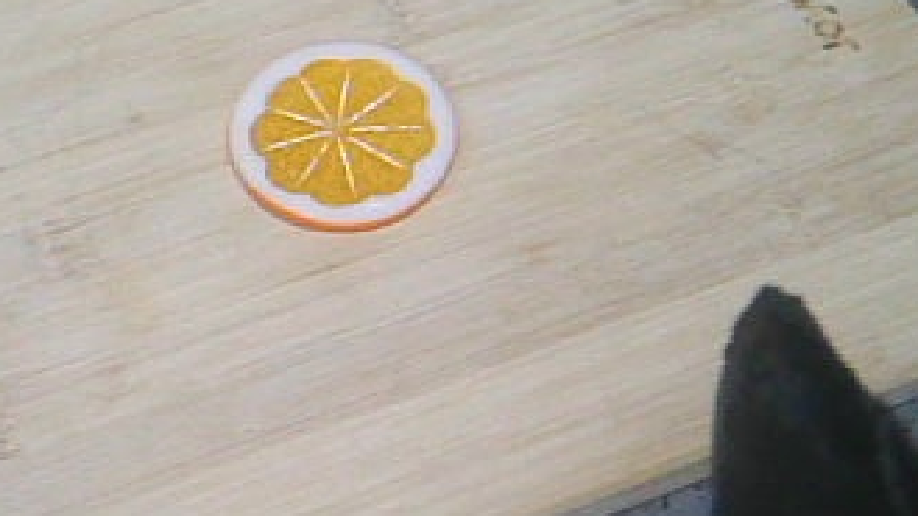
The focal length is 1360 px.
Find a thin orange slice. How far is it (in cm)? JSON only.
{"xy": [339, 138], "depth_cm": 34.4}
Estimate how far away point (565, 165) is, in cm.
34.2
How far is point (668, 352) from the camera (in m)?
0.310
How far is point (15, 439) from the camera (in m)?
0.301
